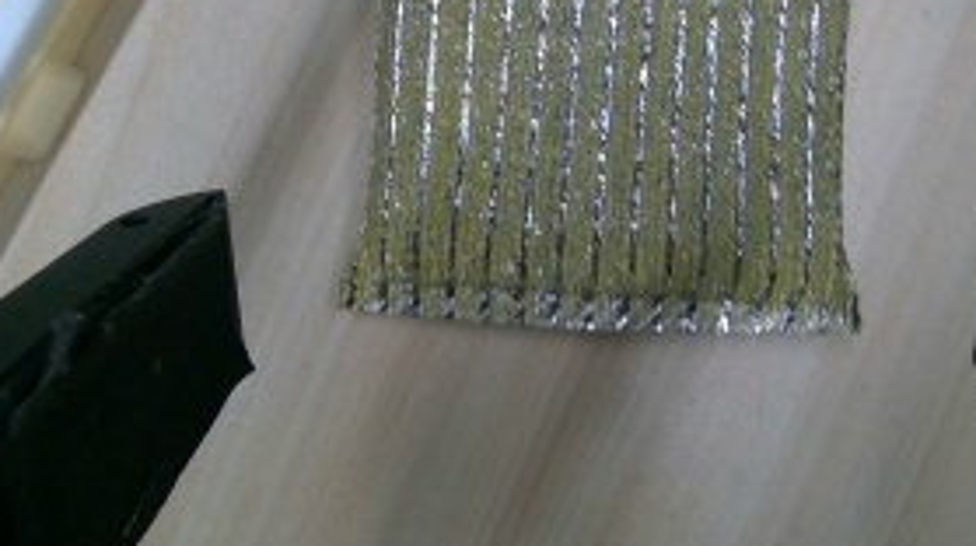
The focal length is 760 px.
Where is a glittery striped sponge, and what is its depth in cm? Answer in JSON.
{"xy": [606, 169], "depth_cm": 14.6}
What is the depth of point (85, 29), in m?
0.14
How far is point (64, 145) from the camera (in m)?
0.14
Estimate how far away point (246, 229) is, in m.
0.14
